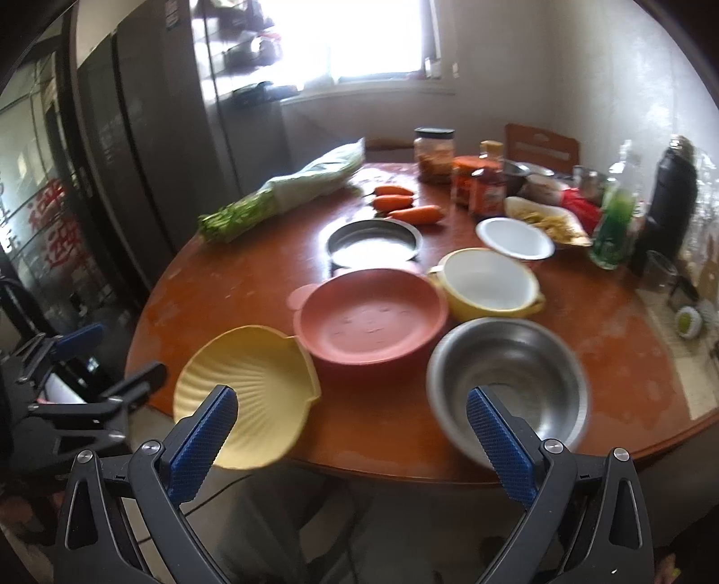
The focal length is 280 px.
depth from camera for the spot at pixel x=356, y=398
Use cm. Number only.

24.3

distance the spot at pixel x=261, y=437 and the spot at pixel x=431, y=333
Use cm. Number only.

18.1

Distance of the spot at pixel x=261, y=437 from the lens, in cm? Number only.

21.1

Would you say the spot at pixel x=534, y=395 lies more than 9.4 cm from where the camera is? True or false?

True.

